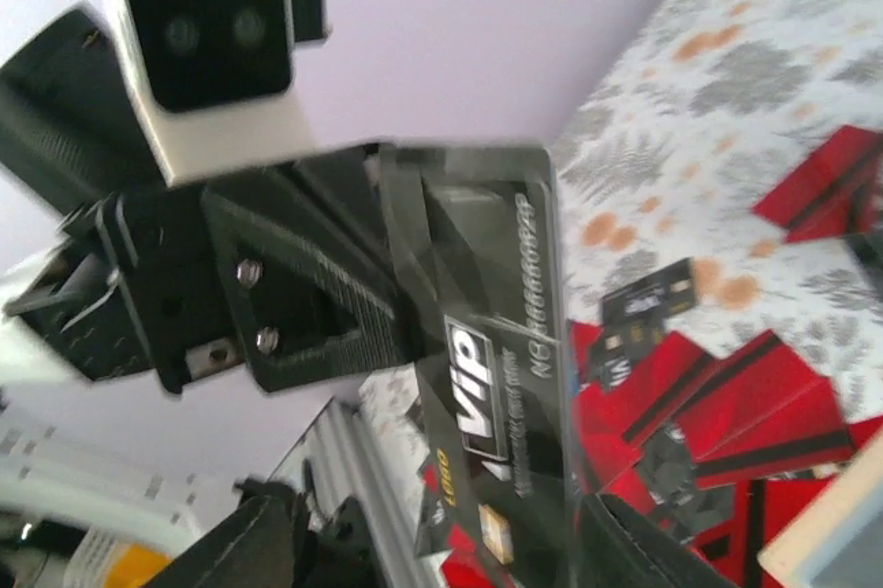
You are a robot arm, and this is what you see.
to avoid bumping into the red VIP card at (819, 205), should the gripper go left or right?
left
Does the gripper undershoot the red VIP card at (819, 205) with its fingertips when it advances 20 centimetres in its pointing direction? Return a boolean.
true
